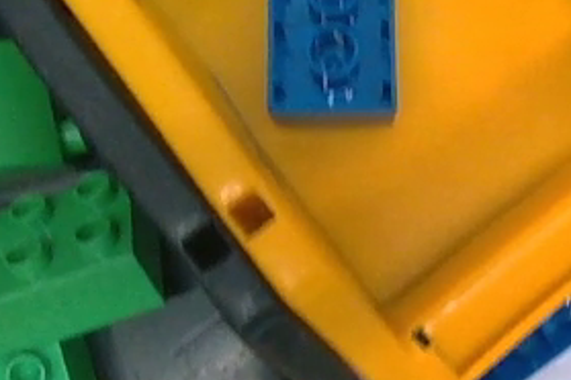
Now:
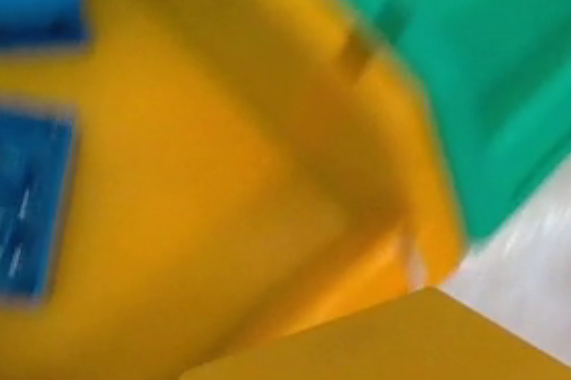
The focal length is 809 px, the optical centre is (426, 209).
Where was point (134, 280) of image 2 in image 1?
[436, 130]
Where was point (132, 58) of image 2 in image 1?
out of view
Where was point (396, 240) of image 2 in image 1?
out of view
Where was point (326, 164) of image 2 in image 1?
out of view
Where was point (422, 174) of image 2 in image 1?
out of view
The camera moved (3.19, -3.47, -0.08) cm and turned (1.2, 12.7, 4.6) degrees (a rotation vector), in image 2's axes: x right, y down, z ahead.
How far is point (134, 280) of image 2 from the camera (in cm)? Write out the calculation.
Same point in image 1: (436, 130)
Lens distortion: small
Corrected for the turn = (436, 130) rotated by (-1.2, -12.7, -4.6) degrees = (249, 152)
Disparity in y = 152 - 280 = -128 px
Pixels from centre = 152 - 209 = -57 px
Depth = (focal length × move down - pixels from centre × move ahead) / disparity = (809 × (-3.47) - (-57) × (-0.08)) / (-128) = (-2807.23 - 4.56) / (-128) = -2811.79 / (-128) = 22.0 cm
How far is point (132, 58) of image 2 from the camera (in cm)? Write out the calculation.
Same point in image 1: out of view, so can't triangulate
Estimated depth ≈ 22.6 cm
